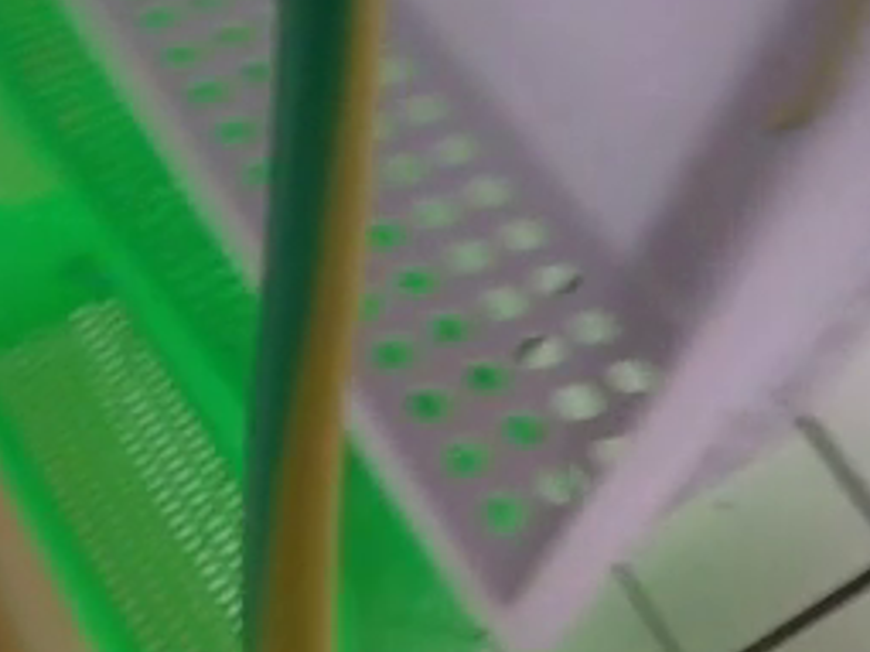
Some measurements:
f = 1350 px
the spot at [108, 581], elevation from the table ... 8.4 cm
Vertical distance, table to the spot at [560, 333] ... 3.0 cm
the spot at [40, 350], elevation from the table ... 6.0 cm
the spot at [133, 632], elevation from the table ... 8.5 cm
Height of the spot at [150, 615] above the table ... 7.6 cm
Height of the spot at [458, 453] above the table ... 6.9 cm
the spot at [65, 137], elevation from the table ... 9.2 cm
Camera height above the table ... 19.8 cm
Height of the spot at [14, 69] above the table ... 9.3 cm
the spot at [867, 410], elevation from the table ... 0.0 cm
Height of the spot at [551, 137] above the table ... 0.0 cm
